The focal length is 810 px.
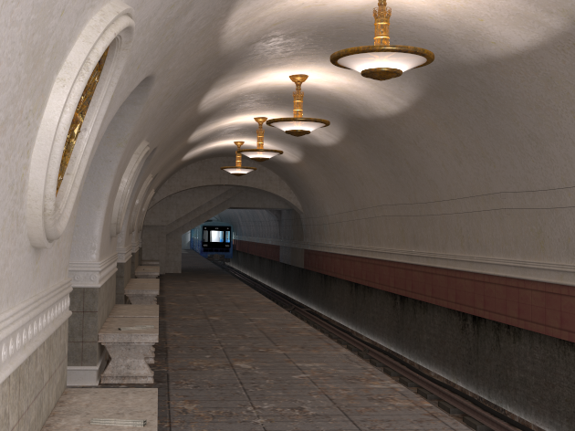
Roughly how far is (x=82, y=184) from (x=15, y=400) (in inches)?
85.6

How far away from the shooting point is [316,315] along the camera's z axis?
2489 centimetres

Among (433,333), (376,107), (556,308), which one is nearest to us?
(556,308)

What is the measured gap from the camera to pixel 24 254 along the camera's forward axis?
3.50m

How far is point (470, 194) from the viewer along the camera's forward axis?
12.8 m

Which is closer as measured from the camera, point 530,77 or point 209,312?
point 530,77

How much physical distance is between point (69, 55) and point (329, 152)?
15.8 metres

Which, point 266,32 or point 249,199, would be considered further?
point 249,199

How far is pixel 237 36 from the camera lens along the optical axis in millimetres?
8556

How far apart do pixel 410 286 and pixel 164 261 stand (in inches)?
535

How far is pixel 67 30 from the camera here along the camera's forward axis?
3045 millimetres

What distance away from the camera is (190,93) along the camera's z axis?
10330 mm

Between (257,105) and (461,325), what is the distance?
18.3ft

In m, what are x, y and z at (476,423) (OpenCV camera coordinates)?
(2.52, 2.77, 11.03)

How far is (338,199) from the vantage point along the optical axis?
70.9 feet

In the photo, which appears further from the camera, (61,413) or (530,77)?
(530,77)

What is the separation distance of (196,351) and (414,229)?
6.70m

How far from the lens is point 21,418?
3.62 metres

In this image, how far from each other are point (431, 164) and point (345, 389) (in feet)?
21.1

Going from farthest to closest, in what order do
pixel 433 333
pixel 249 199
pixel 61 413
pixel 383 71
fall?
pixel 249 199
pixel 433 333
pixel 383 71
pixel 61 413

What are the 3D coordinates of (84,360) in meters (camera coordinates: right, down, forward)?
(-2.03, 1.44, 8.05)

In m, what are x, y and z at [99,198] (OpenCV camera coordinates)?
(-1.89, -0.17, 8.04)

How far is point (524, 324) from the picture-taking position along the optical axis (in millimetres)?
11297
